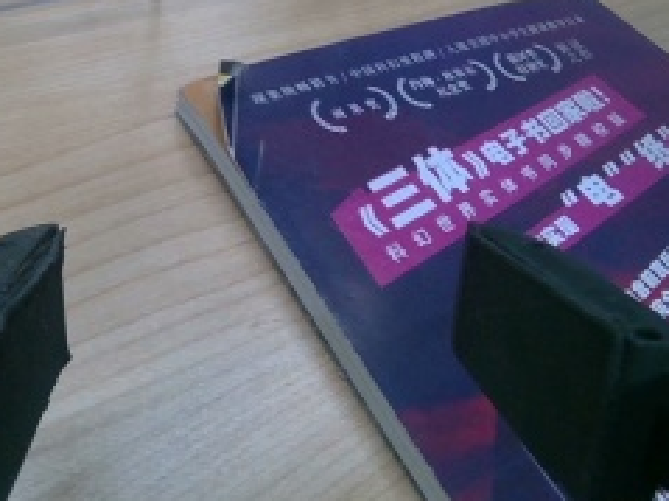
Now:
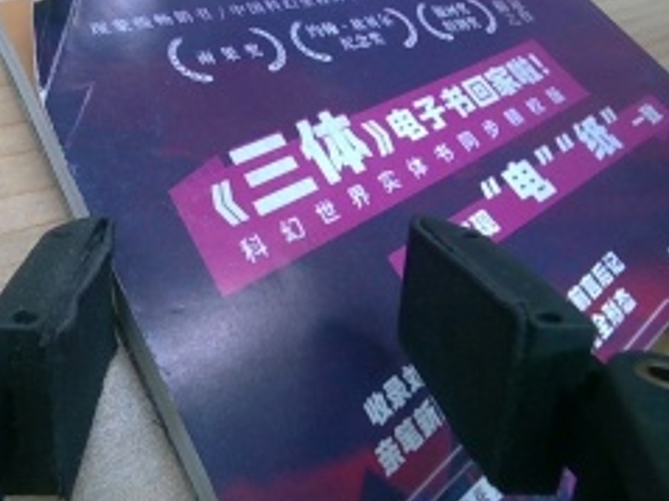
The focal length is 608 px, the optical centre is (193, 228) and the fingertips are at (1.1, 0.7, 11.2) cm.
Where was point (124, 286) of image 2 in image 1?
[313, 284]
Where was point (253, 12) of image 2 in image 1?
[367, 74]
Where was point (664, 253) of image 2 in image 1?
out of view
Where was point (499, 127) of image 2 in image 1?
[571, 149]
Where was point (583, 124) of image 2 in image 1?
[642, 141]
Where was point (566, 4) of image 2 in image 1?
[619, 39]
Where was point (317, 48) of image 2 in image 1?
[420, 98]
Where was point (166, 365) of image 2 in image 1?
[350, 335]
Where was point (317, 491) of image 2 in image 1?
[467, 414]
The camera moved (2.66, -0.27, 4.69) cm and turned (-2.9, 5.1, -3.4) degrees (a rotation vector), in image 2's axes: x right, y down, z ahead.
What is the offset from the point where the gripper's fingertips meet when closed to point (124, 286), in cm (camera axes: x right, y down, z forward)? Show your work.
Match in image 1: (313, 284)
Lens distortion: small
Without the rotation = (313, 284) rotated by (2.9, -5.1, 3.4) degrees = (255, 258)
Disparity in x = 255 - 124 = 131 px
Pixels from centre = 255 - 193 = 62 px
Depth = (focal length * move right - pixels from centre * move ahead) / disparity = (608 * 2.66 - 62 * 4.69) / 131 = (1617.28 - 290.78) / 131 = 1326.5 / 131 = 10.1 cm
Right of the camera = (x - centre x) * depth / focal length = (124 - 193) * 10.1 / 608 = -1.1 cm
Down from the camera = (y - centre y) * depth / focal length = (286 - 228) * 10.1 / 608 = 1.0 cm
Offset = (right, down, depth) - fingertips = (-1.1, 1.0, 10.1) - (1.1, 0.7, 11.2) = (-2.2, 0.3, -1.1) cm
Is that point where the fingertips would close? maybe
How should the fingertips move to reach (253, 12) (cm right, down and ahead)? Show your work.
Match in image 1: (367, 74)
Lens distortion: small
Without the rotation = (367, 74) rotated by (2.9, -5.1, 3.4) degrees = (321, 54)
Disparity in x = 321 - 253 = 68 px
Pixels from centre = 321 - 193 = 128 px
Depth = (focal length * move right - pixels from centre * move ahead) / disparity = (608 * 2.66 - 128 * 4.69) / 68 = (1617.28 - 600.32) / 68 = 1016.96 / 68 = 15.0 cm
Right of the camera = (x - centre x) * depth / focal length = (253 - 193) * 15.0 / 608 = 1.5 cm
Down from the camera = (y - centre y) * depth / focal length = (12 - 228) * 15.0 / 608 = -5.3 cm
Offset = (right, down, depth) - fingertips = (1.5, -5.3, 15.0) - (1.1, 0.7, 11.2) = (0.4, -6.0, 3.8) cm
Is that point where the fingertips would close? no
